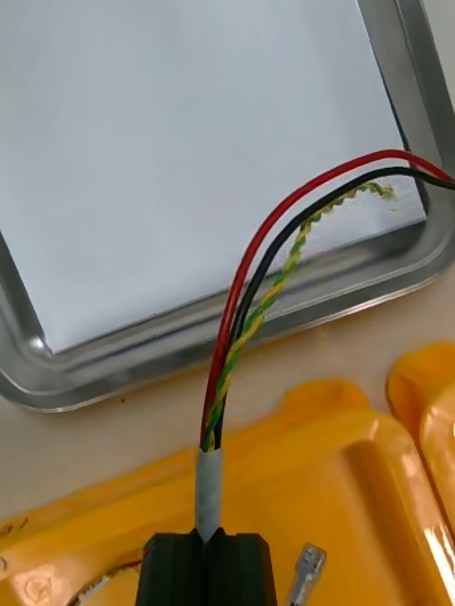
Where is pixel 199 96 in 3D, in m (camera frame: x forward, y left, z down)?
(0.263, 0.014, -0.104)

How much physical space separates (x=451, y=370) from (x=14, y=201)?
238 mm

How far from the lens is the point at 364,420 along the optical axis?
23.1 centimetres

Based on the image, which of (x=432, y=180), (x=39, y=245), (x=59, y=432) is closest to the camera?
(x=432, y=180)

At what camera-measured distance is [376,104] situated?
265 millimetres

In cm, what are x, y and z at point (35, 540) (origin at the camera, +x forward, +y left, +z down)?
(24.1, 8.9, 11.0)

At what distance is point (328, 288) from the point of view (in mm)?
262

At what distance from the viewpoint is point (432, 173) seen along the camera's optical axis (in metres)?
0.256

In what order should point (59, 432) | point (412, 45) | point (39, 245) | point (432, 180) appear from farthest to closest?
1. point (59, 432)
2. point (39, 245)
3. point (432, 180)
4. point (412, 45)

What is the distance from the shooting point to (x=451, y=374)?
25.7 cm

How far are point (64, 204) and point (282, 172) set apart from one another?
0.376 ft

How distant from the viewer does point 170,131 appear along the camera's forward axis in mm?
266

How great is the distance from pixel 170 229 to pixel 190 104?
64mm

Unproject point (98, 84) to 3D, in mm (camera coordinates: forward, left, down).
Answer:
(261, 65, -111)

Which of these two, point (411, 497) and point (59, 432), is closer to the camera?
point (411, 497)

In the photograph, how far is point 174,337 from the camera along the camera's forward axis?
10.96 inches

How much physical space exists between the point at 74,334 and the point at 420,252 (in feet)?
0.609

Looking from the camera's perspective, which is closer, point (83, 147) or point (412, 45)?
point (412, 45)

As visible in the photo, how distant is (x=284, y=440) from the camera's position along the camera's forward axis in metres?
0.232

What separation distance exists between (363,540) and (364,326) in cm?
13.0

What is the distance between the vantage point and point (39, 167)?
26.9cm

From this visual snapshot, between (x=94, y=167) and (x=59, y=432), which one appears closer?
(x=94, y=167)

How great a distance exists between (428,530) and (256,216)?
171 mm
